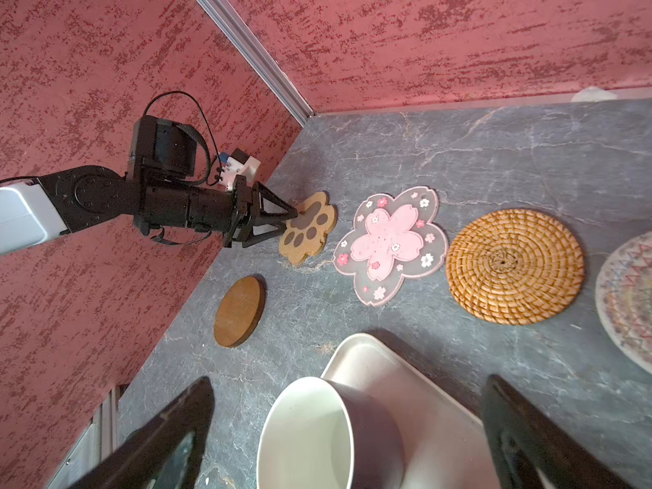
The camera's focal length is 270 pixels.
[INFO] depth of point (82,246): 54cm
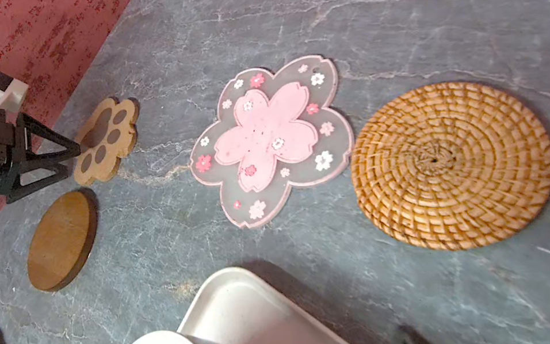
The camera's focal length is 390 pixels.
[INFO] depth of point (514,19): 29cm
